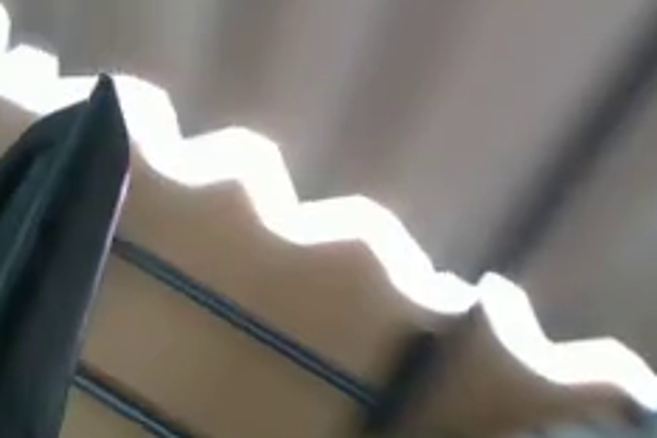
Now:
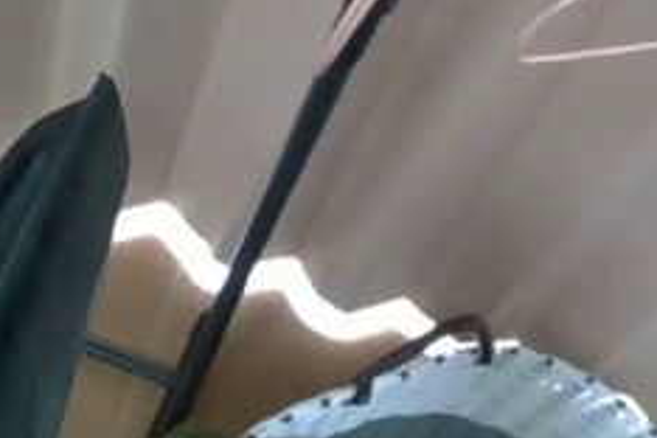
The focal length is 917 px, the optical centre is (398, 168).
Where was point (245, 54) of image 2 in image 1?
[494, 38]
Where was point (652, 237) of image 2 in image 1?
out of view
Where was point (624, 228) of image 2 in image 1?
out of view
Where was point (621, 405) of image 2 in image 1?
out of view
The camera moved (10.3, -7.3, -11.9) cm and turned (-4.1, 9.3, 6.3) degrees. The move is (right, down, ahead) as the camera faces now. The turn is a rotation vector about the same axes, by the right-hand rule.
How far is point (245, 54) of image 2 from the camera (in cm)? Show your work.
Same point in image 1: (494, 38)
Lens distortion: small
Corrected for the turn = (494, 38) rotated by (4.1, -9.3, -6.3) degrees = (327, -31)
Parallax in y = -31 - 54 = -85 px
Pixels from centre = -31 - 168 = -199 px
Depth = (focal length · move down - pixels from centre · move ahead) / parallax = (917 · (-7.3) - (-199) · (-11.9)) / (-85) = (-6694.1 - 2368.1) / (-85) = -9062.2 / (-85) = 106.6 cm
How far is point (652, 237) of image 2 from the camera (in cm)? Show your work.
Same point in image 1: out of view, so can't triangulate
Depth by eye ≈ 124.9 cm
